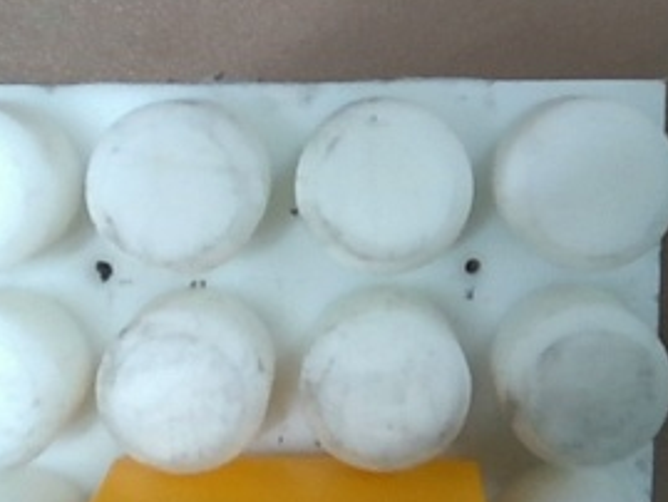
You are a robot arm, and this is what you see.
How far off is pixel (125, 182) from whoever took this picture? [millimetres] Close to 146 mm.
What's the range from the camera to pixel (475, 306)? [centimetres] It's about 15.6 cm away.
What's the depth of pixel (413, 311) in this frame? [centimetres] I'd say 15.1 cm.
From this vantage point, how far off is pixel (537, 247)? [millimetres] Roughly 149 mm from the viewpoint.
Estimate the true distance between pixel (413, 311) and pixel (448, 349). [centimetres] Approximately 0.8 cm.
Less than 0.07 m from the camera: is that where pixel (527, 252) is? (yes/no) No.
